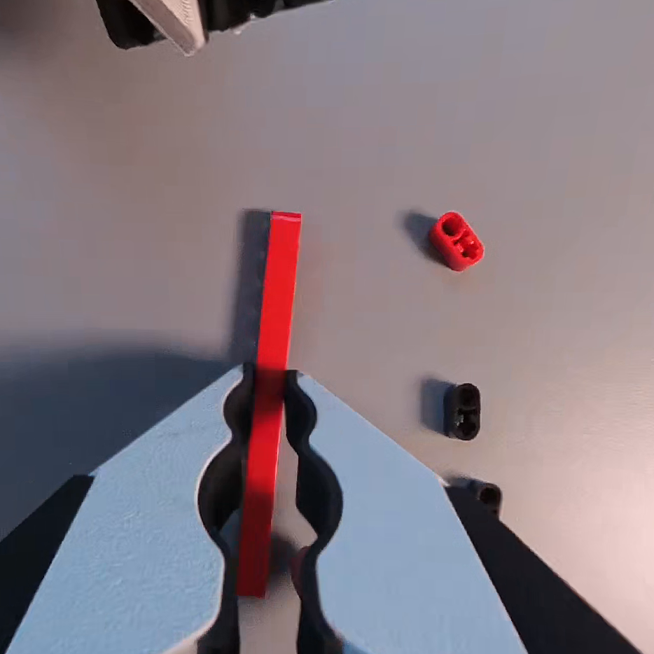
distance camera the surface at [468, 458]
Answer in millimeters.
159 millimeters
Would you say the surface at [115, 615] or the surface at [87, 156] is farther from the camera?
The surface at [87, 156]
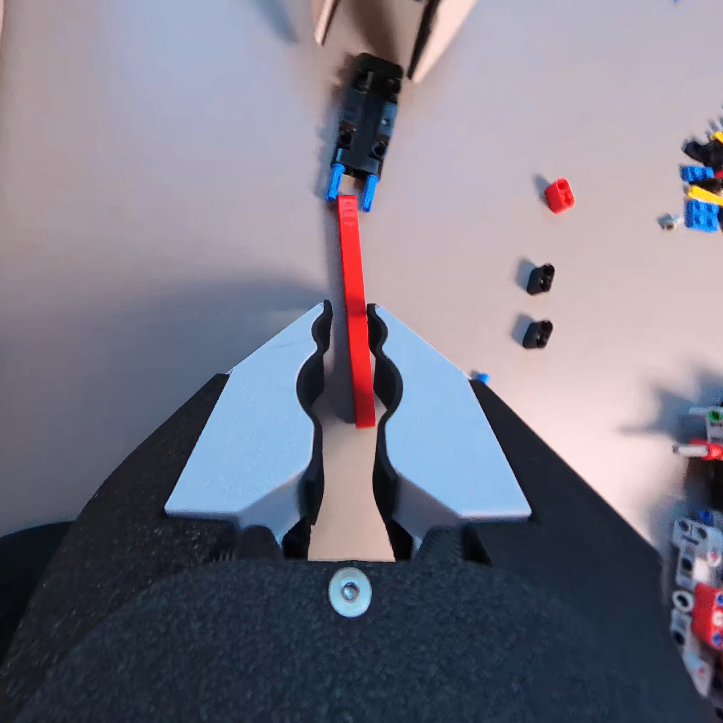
distance camera the surface at [2, 406]
Answer in millimeters.
132 millimeters
Would you say the surface at [240, 449] or the surface at [227, 318] is farther from the camera?
The surface at [227, 318]
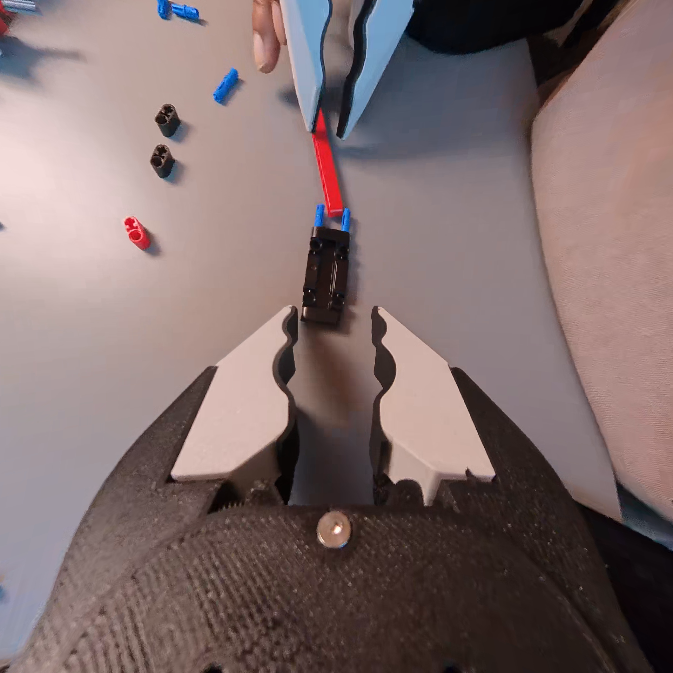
distance camera the surface at [608, 2]
Answer in millimeters.
447 millimeters
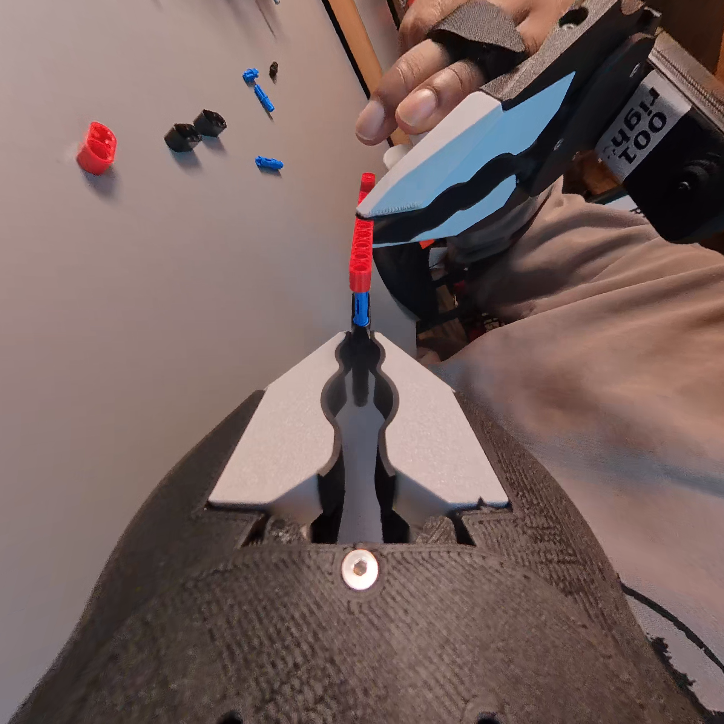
distance camera the surface at [542, 336]
Answer in millimeters.
298 millimeters
